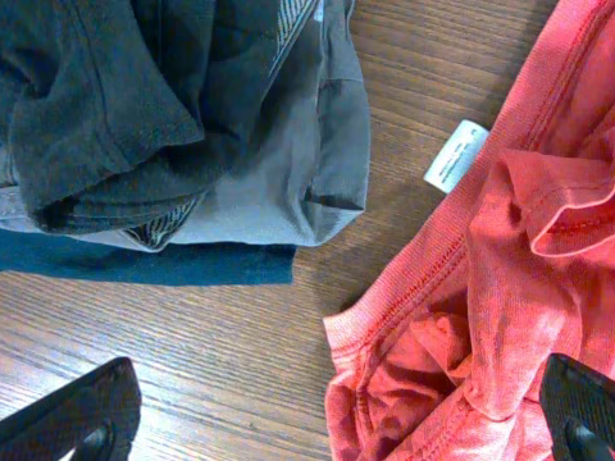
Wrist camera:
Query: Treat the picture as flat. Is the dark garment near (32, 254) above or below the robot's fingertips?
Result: Above
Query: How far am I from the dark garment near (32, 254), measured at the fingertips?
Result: Roughly 6.6 inches
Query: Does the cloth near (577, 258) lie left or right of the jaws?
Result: Right
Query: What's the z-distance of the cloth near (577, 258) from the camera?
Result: Roughly 6.0 inches
